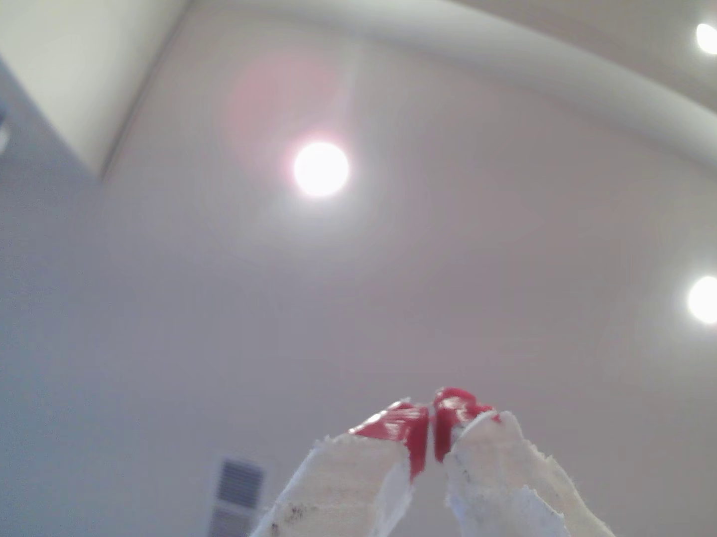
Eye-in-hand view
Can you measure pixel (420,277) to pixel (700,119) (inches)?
Looks like 18.8 in.
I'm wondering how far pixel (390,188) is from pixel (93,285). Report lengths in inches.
That's roughly 15.7 in.
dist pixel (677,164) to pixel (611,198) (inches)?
The distance is about 6.0 in.
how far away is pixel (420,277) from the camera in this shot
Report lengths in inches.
Somewhere near 29.6 in.
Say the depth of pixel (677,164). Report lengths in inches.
Somewhere near 32.4 in.
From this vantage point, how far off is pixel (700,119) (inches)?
It's about 29.1 in away.
